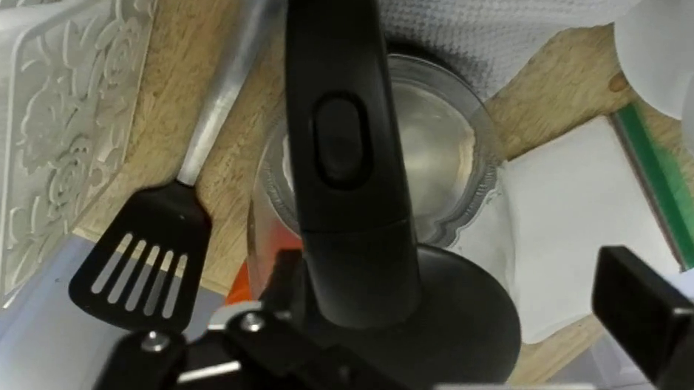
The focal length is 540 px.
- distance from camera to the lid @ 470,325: 0.205 meters
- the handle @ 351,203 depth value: 0.175 meters
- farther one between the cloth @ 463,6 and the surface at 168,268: The surface at 168,268
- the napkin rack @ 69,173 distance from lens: 0.278 meters
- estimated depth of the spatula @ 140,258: 0.404 meters
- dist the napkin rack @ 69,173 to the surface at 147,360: 0.210 meters
